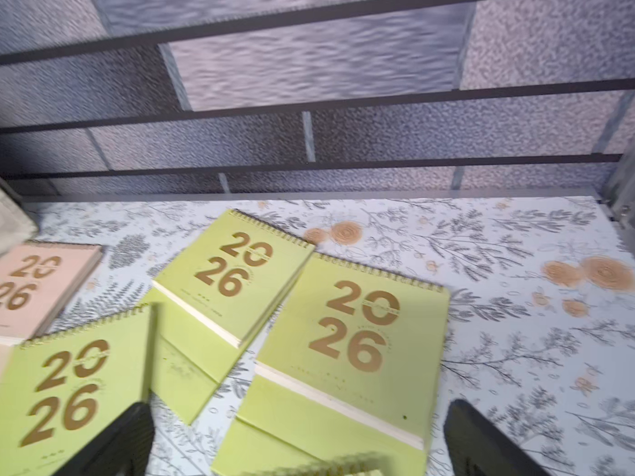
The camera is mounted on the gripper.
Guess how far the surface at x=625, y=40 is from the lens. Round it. 34 centimeters
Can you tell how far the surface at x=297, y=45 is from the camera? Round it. 38 centimeters
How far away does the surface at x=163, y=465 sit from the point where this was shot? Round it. 24 centimeters
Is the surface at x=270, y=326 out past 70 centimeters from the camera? nope
